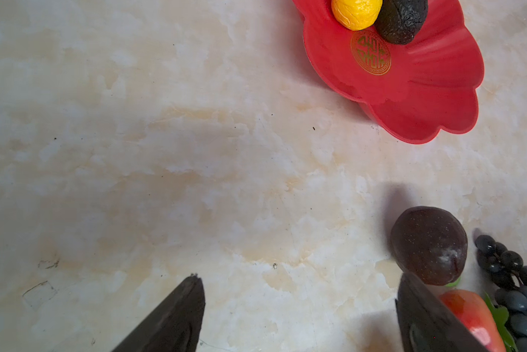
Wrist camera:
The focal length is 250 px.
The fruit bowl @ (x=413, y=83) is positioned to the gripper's right.
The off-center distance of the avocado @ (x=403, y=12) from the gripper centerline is 120mm to the right.
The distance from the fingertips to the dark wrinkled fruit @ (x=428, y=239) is 152mm.
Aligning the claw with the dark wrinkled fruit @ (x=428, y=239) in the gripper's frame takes 105mm to the right and 65mm down.
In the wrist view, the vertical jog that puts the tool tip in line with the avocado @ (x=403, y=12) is 86mm up.
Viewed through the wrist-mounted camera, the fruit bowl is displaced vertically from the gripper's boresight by 11mm up.
